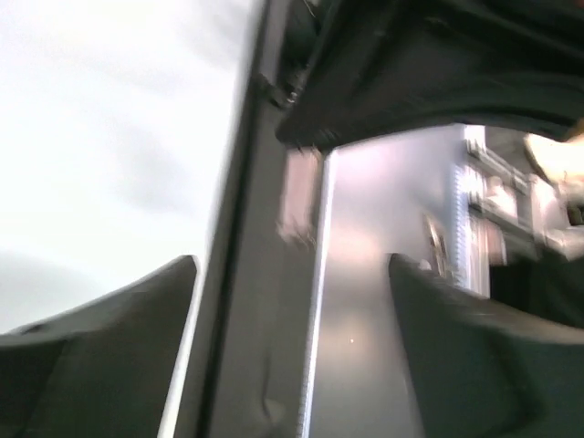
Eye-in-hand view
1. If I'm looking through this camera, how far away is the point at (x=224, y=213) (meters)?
About 0.406 m
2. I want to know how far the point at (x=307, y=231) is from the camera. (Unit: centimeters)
About 47.5 cm
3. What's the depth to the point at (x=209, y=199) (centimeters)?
About 39.8 cm
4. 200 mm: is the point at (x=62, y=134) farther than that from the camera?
Yes
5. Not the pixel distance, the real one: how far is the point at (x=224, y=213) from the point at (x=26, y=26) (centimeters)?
About 24.5 cm
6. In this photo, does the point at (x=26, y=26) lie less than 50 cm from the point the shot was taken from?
Yes
